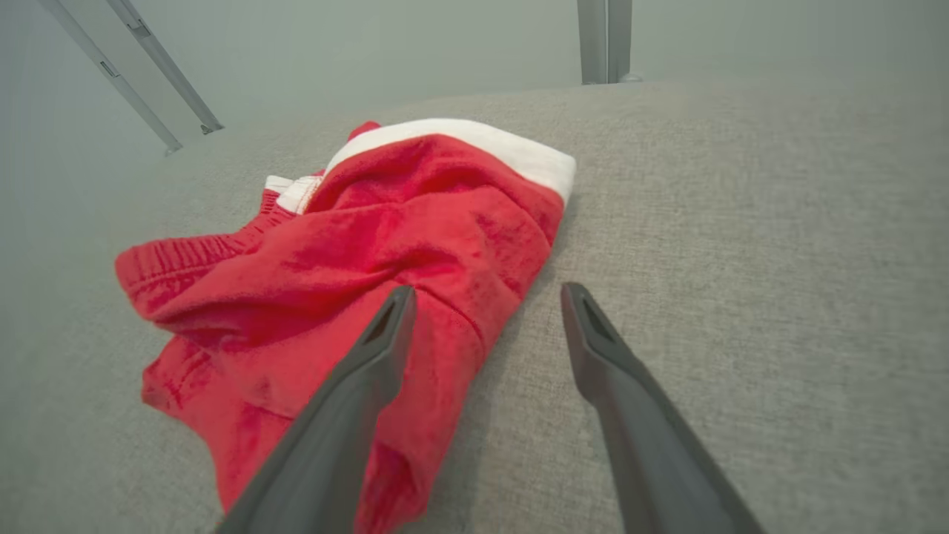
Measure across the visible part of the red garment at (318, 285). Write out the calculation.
Physical size ≈ 14.9 cm
Edges: (219, 490), (397, 124)
Apparent size = √((397 − 219)² + (490 − 124)²) = 407 px
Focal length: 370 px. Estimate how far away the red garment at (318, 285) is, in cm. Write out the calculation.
Distance = focal length × physical size / apparent size = 370 × 14.9 / 407 = 13.5 cm
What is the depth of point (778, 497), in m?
0.09
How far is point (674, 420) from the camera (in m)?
0.07
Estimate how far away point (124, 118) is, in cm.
79.8
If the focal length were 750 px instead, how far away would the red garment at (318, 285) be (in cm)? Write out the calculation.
Distance = focal length × physical size / apparent size = 750 × 14.9 / 407 = 27.5 cm
